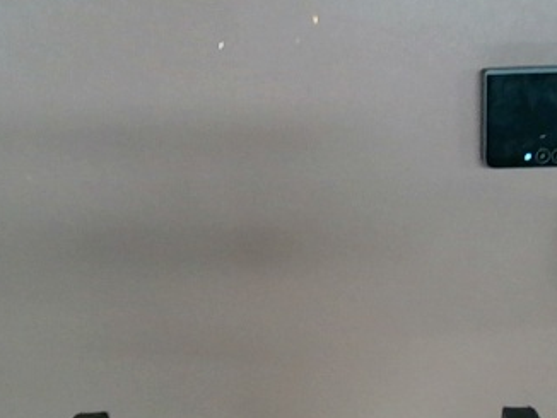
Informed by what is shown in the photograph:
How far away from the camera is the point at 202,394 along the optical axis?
2.089 ft

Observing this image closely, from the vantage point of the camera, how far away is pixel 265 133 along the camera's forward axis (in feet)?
1.85

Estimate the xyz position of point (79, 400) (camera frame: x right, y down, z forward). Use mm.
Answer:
(-186, 181, 655)

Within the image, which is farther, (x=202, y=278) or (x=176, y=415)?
(x=176, y=415)

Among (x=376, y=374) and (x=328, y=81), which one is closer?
(x=328, y=81)

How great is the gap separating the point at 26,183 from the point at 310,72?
0.27 meters

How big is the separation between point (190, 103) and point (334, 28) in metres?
0.14

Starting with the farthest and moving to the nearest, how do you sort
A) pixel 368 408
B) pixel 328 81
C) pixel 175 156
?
1. pixel 368 408
2. pixel 175 156
3. pixel 328 81

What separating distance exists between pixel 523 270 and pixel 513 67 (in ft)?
0.58

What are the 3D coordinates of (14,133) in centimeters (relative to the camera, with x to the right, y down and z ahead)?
(-22.6, -6.6, 59.5)

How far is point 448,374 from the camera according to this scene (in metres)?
0.60

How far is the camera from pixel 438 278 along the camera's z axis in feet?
1.89

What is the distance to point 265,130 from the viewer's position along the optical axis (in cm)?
56.4

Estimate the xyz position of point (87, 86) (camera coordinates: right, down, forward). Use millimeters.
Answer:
(-160, -105, 575)

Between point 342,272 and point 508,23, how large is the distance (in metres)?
0.25

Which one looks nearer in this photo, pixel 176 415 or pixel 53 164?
pixel 53 164

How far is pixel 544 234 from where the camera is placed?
55.3 cm

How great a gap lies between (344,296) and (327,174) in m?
0.11

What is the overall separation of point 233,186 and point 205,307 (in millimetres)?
117

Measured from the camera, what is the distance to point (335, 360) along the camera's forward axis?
0.61 m

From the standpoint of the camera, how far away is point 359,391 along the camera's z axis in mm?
614

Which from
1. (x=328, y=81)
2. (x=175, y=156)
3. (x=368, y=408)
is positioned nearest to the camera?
(x=328, y=81)

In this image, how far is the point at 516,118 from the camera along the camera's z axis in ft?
1.72
